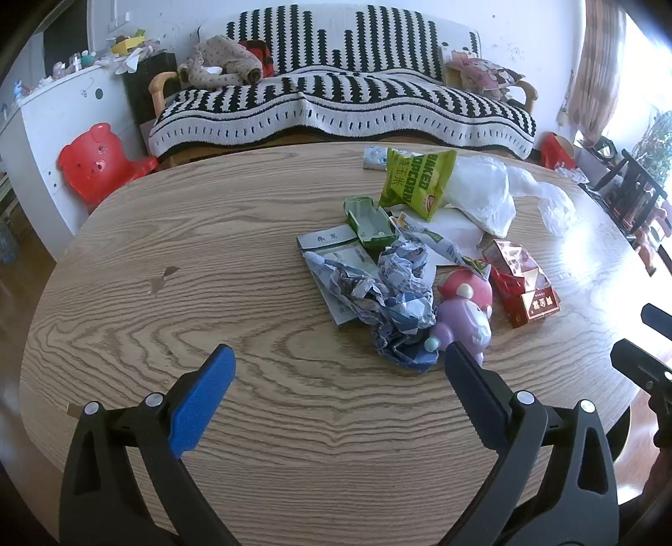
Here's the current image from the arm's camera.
the point at [423, 118] camera range:
78.1 cm
the bench near [210, 261] camera depth:
24.2 cm
spatial distance the bench near [210, 261] to the point at [248, 148]:
74.2 cm
distance camera to the point at [248, 148]:
81.2 cm
the sofa near [345, 97] camera depth:
73.0 cm
the point at [442, 362] distance to camera:
17.9 cm
the point at [366, 157] z distance from camera:
34.7 cm
